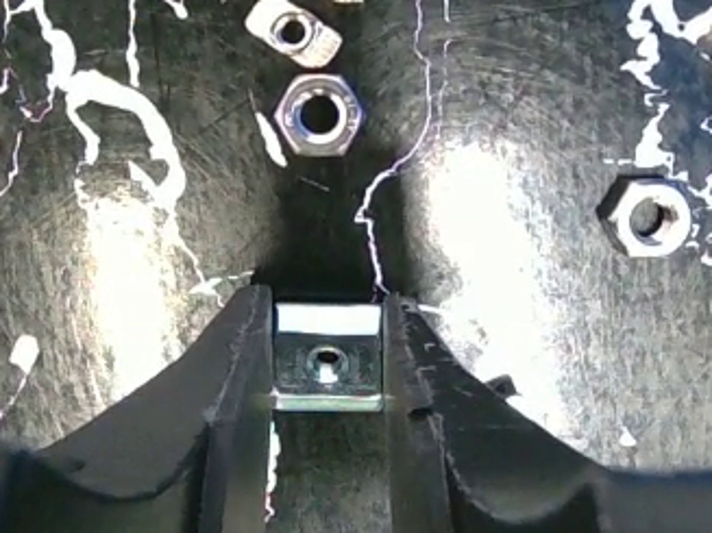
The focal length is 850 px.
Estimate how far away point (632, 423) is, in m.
0.156
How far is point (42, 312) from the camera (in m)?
0.152
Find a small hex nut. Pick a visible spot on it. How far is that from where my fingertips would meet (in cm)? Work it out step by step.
Where the fingertips would meet: at (332, 322), depth ≈ 14.9 cm
Small hex nut: at (647, 216), depth ≈ 15.1 cm
Forward = object depth - fingertip depth = 15.1 - 14.9 = 0.2 cm
Right of the fingertips ≈ 5.6 cm
Down from the fingertips ≈ -1.9 cm
Distance = sqrt(forward^2 + right^2 + down^2) = sqrt(0.2^2 + 5.6^2 + (-1.9)^2) = 5.9 cm
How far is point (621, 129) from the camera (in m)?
0.149
